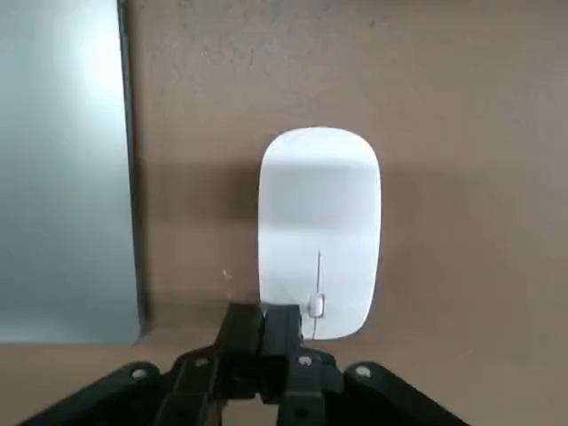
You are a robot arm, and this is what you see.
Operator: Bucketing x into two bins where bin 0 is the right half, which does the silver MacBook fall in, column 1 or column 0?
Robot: column 1
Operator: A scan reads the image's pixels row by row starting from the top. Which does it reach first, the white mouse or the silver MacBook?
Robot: the white mouse
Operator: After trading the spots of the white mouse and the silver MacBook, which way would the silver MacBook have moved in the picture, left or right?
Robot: right
